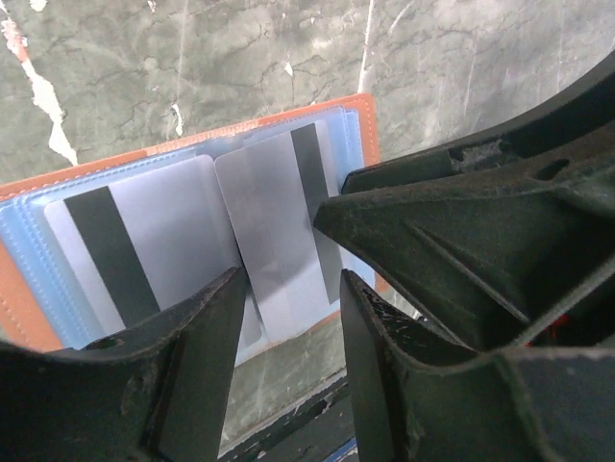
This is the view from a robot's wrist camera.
- From this vantage point, how far off is the holder @ (364,136)?
a. 36.6 cm
b. 75.8 cm
c. 17.6 cm
- c
- Do you think the card @ (274,231) or the point at (281,411) is closer to the camera?
a. the point at (281,411)
b. the card @ (274,231)
- b
- the point at (525,274) vs the point at (261,146), which is further away
a. the point at (261,146)
b. the point at (525,274)
- a
- Range to the point at (574,192)?
a. 18.2 cm
b. 9.1 cm
c. 4.6 cm
- b
- Which is farther from the spot the photo was taken from, the point at (435,275) or the point at (445,37)?
a. the point at (445,37)
b. the point at (435,275)
- a
